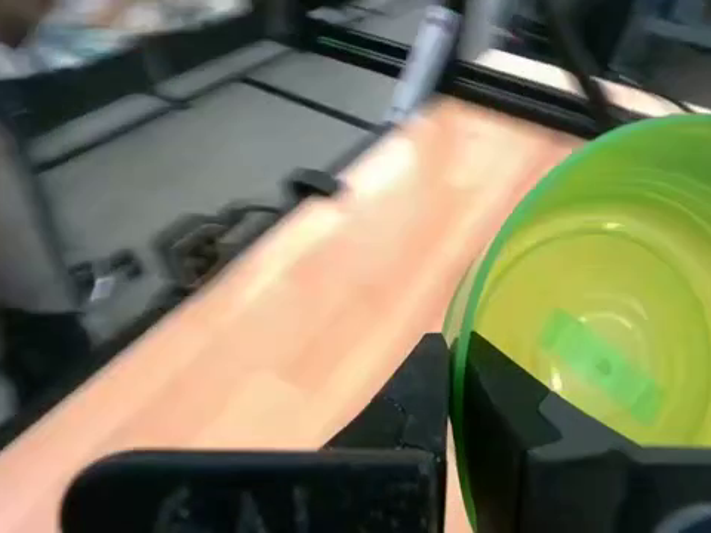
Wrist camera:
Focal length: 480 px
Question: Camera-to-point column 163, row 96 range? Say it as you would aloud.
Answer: Two hundred two centimetres.

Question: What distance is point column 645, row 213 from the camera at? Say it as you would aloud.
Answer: Thirteen centimetres.

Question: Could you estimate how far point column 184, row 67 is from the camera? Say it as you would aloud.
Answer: One hundred ninety-seven centimetres.

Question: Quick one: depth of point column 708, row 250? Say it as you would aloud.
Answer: Thirteen centimetres.

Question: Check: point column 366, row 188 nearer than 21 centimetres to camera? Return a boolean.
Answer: False

